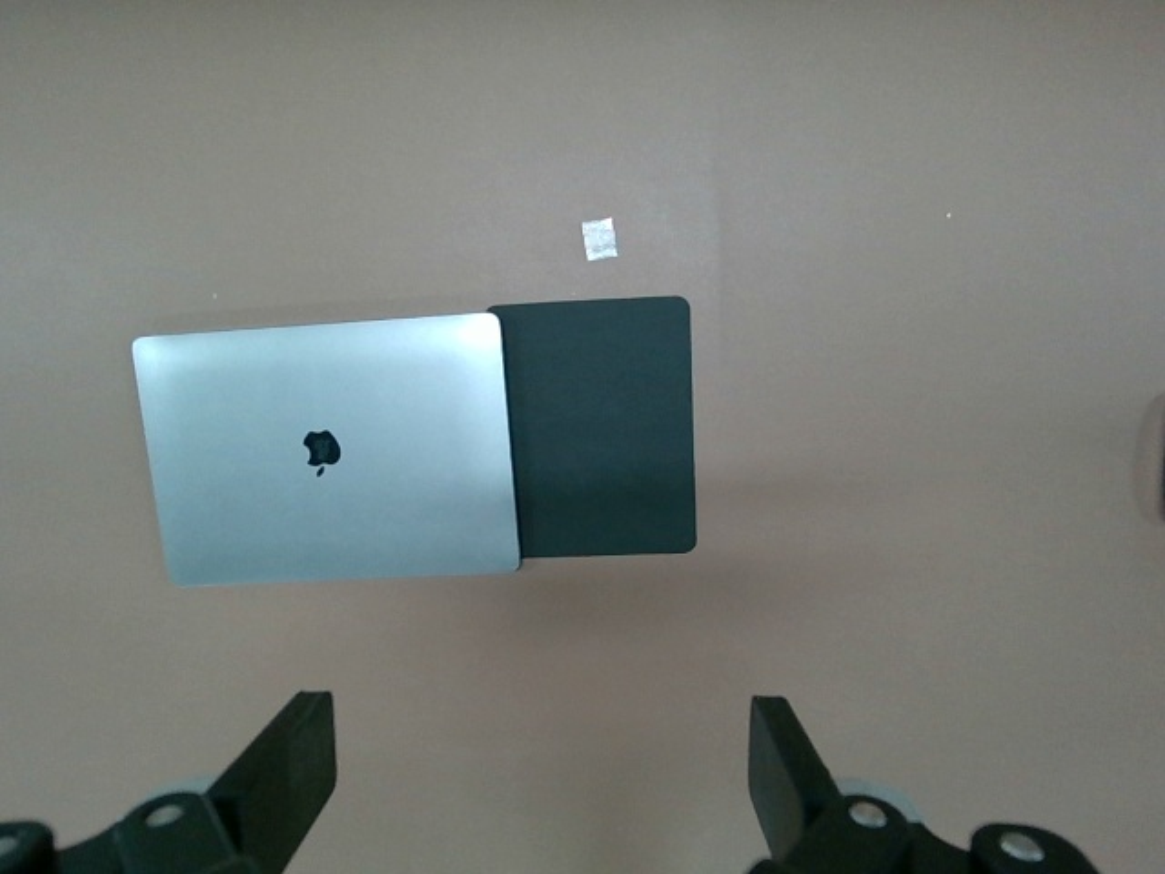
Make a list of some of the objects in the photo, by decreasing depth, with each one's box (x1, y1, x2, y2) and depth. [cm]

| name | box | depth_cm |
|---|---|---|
| silver laptop | [133, 313, 521, 586] | 56.6 |
| black mouse pad | [490, 297, 695, 557] | 56.2 |
| small white paper piece | [581, 217, 617, 260] | 54.5 |

